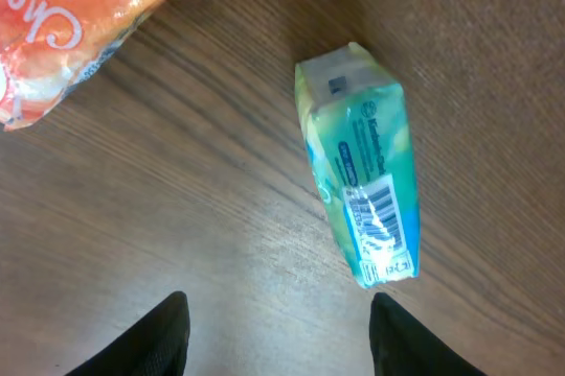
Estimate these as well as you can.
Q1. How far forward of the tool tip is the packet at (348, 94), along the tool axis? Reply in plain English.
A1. The approach depth from the fingertips to the packet at (348, 94) is about 1.9 centimeters.

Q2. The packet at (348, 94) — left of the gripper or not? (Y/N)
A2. N

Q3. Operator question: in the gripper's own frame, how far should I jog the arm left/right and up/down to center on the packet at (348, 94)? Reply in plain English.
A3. The in-plane displacement from the gripper axis to the packet at (348, 94) amounts to 1.9 centimeters to the right and 5.6 centimeters up.

